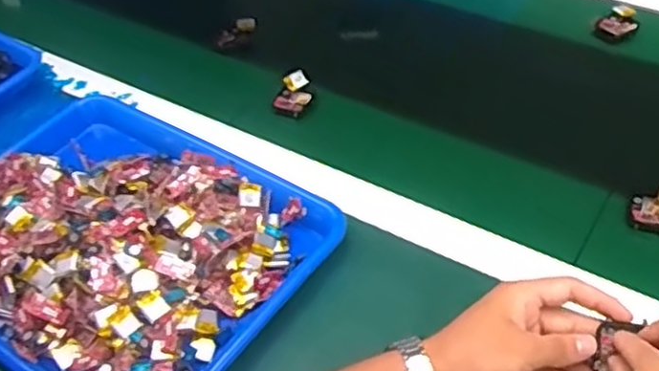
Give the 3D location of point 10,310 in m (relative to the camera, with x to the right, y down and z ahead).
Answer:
(-0.242, 0.096, 0.539)

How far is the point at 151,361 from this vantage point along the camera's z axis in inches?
19.82

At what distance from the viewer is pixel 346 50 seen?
156.5 centimetres

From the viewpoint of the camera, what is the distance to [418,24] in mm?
1513

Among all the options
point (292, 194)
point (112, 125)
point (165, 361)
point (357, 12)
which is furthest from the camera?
point (357, 12)

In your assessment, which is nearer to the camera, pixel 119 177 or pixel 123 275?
pixel 123 275

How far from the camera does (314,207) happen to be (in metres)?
0.573

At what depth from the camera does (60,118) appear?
67.8cm

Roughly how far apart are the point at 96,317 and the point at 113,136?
0.240m

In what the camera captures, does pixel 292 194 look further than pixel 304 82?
No

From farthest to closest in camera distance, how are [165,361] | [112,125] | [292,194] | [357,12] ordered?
[357,12] > [112,125] > [292,194] > [165,361]

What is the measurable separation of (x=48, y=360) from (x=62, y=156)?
0.233m

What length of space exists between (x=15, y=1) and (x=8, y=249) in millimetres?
1002

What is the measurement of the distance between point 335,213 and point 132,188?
7.19 inches

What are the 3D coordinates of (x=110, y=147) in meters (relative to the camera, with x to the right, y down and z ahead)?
(-0.219, -0.037, 0.710)

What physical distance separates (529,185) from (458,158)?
7.8 cm

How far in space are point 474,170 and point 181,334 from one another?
12.24 inches

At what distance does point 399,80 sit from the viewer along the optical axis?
159.8 cm

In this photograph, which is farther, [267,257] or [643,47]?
[643,47]

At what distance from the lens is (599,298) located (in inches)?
17.21

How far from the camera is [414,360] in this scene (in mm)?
429

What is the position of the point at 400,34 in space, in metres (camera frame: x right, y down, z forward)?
(0.157, -0.331, 1.527)

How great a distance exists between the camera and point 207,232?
0.564 metres
